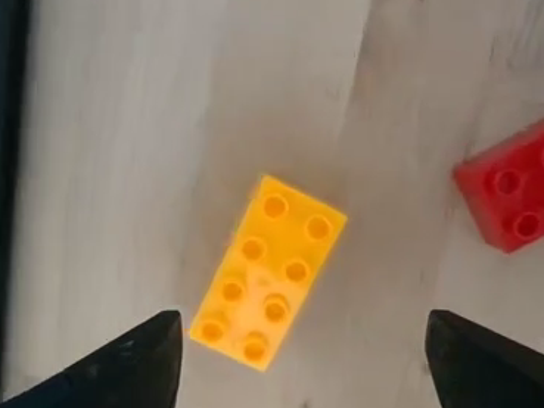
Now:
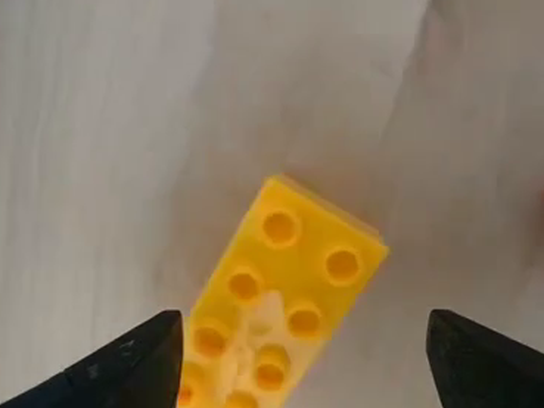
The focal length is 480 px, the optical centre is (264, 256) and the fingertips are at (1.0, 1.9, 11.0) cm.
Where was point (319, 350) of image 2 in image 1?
[308, 291]
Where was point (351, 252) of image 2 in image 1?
[323, 219]
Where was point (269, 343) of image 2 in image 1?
[271, 292]
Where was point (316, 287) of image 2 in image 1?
[301, 246]
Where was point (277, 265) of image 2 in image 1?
[275, 232]
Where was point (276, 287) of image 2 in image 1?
[274, 249]
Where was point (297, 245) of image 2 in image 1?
[287, 217]
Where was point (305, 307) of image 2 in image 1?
[296, 260]
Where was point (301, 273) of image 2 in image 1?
[291, 236]
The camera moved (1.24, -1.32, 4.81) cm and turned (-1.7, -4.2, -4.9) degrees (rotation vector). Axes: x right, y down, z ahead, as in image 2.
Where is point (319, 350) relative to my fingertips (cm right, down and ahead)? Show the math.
Match in image 1: (308, 291)
Lens distortion: small
Corrected for the turn = (308, 291) rotated by (1.7, 4.2, 4.9) degrees = (341, 282)
Parallax in y = 282 - 350 = -68 px
Pixels from centre = 282 - 256 = 26 px
Depth = (focal length · move down - pixels from centre · move ahead) / parallax = (480 · (-1.32) - 26 · 4.81) / (-68) = (-633.6 - 125.06) / (-68) = -758.66 / (-68) = 11.2 cm
Right of the camera = (x - centre x) · depth / focal length = (319 - 264) · 11.2 / 480 = 1.3 cm
Down from the camera = (y - centre y) · depth / focal length = (350 - 256) · 11.2 / 480 = 2.2 cm
Offset = (right, down, depth) - fingertips = (1.3, 2.2, 11.2) - (1.0, 1.9, 11.0) = (0.3, 0.3, 0.2) cm
Between the fingers? yes
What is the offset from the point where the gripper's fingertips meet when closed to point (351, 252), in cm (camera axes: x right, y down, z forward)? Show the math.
Match in image 1: (323, 219)
Lens distortion: small
Corrected for the turn = (323, 219) rotated by (1.7, 4.2, 4.9) degrees = (363, 211)
Parallax in y = 211 - 252 = -41 px
Pixels from centre = 211 - 256 = -45 px
Depth = (focal length · move down - pixels from centre · move ahead) / parallax = (480 · (-1.32) - (-45) · 4.81) / (-41) = (-633.6 - (-216.45)) / (-41) = -417.15 / (-41) = 10.2 cm
Right of the camera = (x - centre x) · depth / focal length = (351 - 264) · 10.2 / 480 = 1.8 cm
Down from the camera = (y - centre y) · depth / focal length = (252 - 256) · 10.2 / 480 = -0.1 cm
Offset = (right, down, depth) - fingertips = (1.8, -0.1, 10.2) - (1.0, 1.9, 11.0) = (0.8, -2.0, -0.8) cm
Between the fingers? no
